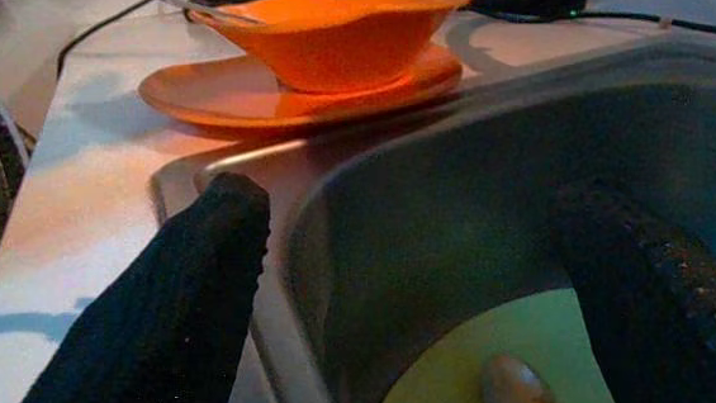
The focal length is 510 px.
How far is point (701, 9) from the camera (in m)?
0.427
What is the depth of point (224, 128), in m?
0.328
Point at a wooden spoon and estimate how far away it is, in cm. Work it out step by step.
Location: (522, 394)
Endpoints: (483, 400), (549, 389)
Span in pixels = √((549 − 483)² + (400 − 389)²) = 67 px
Actual span ≈ 4.0 cm
Distance = focal length × actual span / span in pixels = 510 × 4.0 / 67 = 30.4 cm
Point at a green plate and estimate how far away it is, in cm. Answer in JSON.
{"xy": [451, 394], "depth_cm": 31.7}
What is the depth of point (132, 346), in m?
0.059
